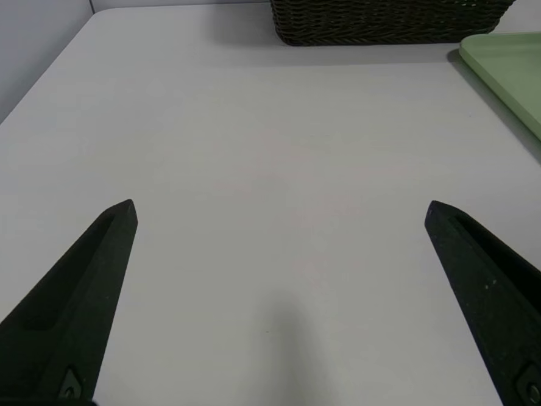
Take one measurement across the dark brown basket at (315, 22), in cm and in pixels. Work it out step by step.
Real size ≈ 23.7 cm
Edge pixels: (275, 22), (498, 22)
Size in the image = 498 − 275 = 223 px
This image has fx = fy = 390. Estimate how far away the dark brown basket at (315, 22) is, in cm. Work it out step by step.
Distance from the camera = focal length × real size ÷ size in the image = 390 × 23.7 ÷ 223 = 41.4 cm
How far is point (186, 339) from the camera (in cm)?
19.2
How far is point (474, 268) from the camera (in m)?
0.097
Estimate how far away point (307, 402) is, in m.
0.169
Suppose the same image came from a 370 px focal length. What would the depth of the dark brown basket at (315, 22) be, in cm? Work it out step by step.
Distance from the camera = focal length × real size ÷ size in the image = 370 × 23.7 ÷ 223 = 39.3 cm
